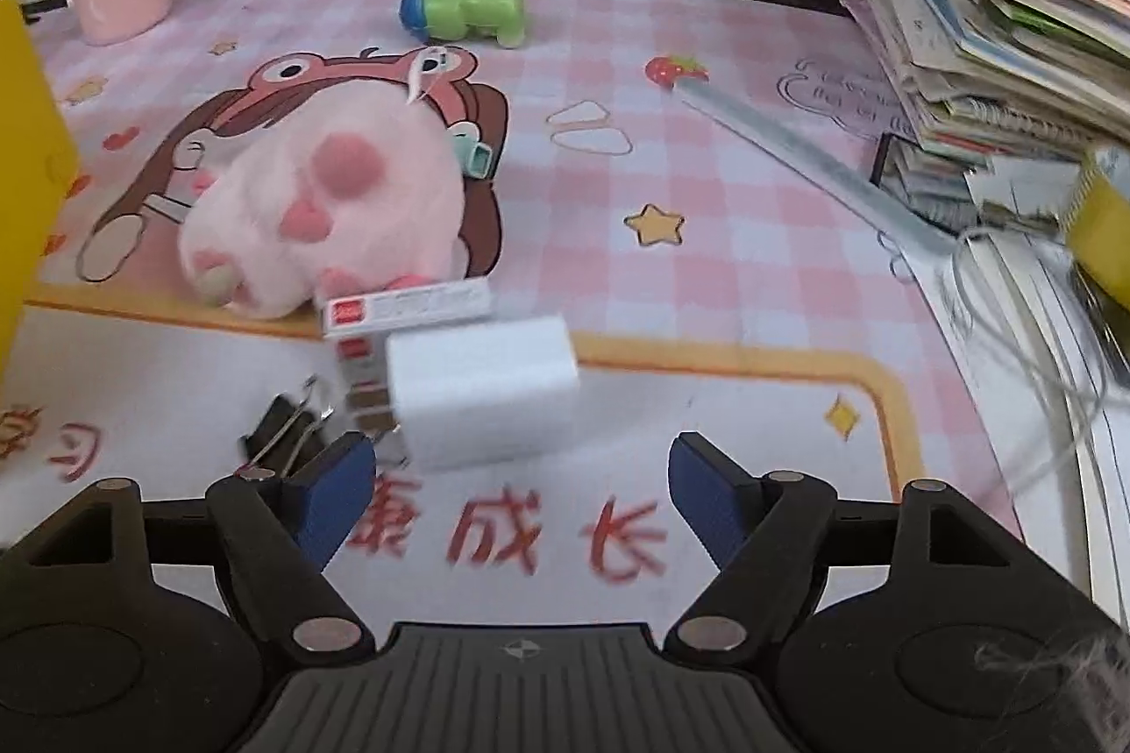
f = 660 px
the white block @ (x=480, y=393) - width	50mm
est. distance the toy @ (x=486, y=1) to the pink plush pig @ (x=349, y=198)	224mm
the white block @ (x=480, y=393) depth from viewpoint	173mm
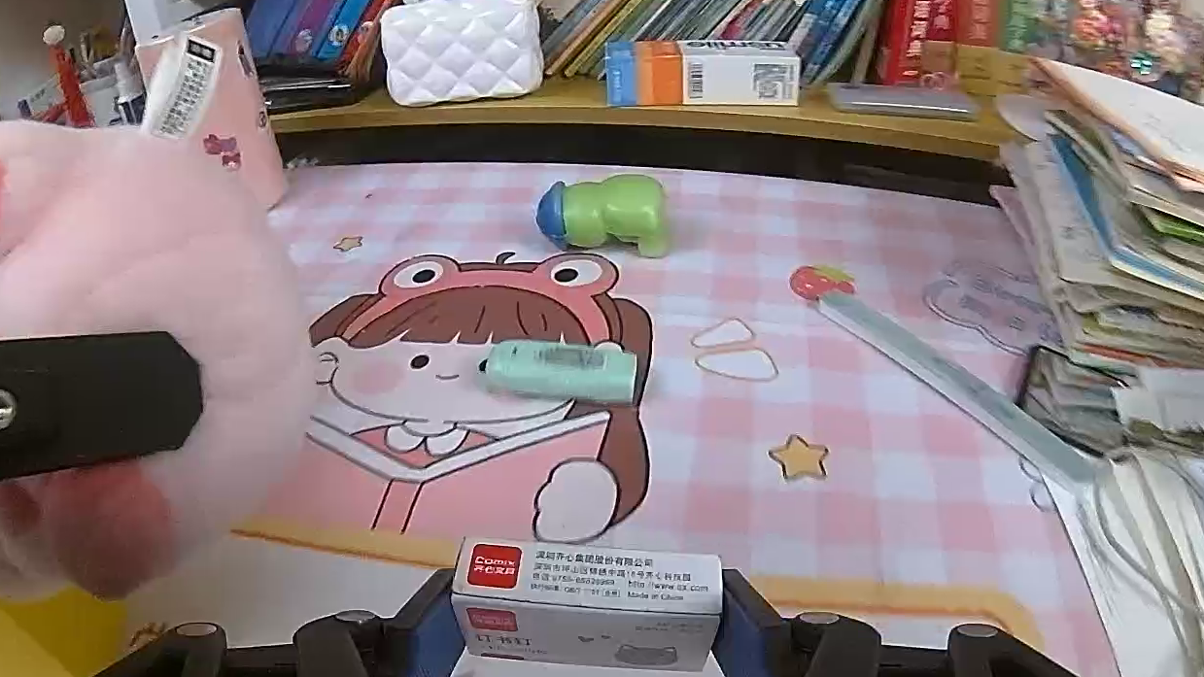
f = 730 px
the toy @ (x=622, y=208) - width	42mm
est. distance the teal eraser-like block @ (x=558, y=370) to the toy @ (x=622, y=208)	131mm
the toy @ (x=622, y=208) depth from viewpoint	414mm
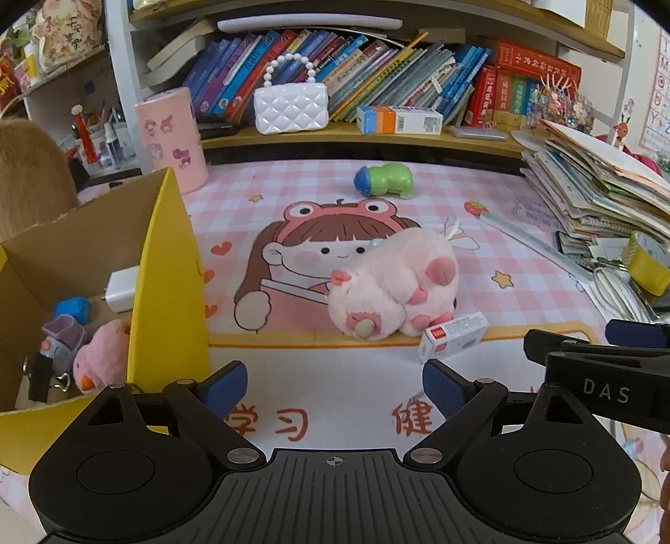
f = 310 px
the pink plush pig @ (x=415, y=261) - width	97mm
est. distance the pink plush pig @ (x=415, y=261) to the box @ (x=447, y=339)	63mm
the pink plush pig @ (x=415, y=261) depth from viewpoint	217mm
